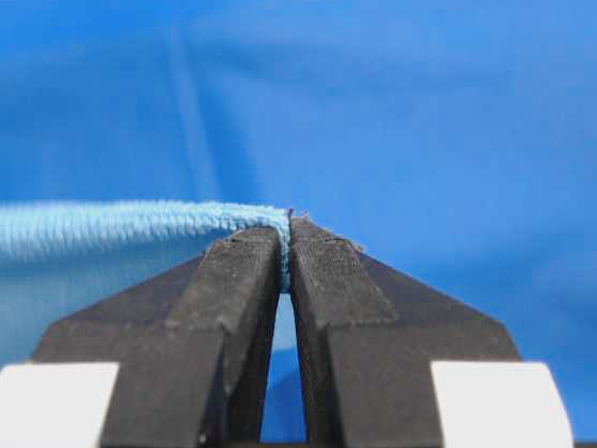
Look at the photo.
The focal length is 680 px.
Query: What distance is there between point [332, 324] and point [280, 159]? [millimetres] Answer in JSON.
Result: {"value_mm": 266}
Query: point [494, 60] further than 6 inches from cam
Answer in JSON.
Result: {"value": true}
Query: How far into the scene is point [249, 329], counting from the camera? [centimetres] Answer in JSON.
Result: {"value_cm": 10.6}
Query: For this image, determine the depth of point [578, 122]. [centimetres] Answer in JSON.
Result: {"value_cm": 35.4}
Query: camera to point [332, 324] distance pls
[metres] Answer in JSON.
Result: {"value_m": 0.095}
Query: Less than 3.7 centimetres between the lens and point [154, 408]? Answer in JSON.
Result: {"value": false}
